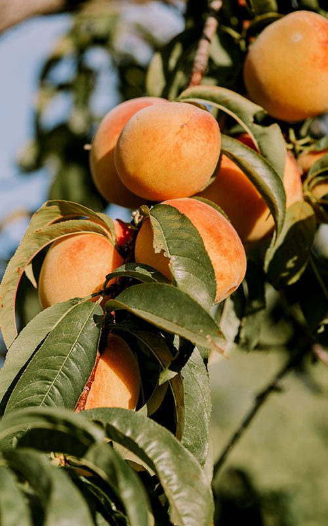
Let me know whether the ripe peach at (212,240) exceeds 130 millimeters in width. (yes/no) no
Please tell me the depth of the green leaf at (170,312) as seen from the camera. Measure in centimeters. approx. 46.0 centimeters
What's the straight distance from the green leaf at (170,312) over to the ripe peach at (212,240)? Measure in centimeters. approx. 8.6 centimeters
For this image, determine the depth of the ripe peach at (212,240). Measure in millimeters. approx. 530 millimeters
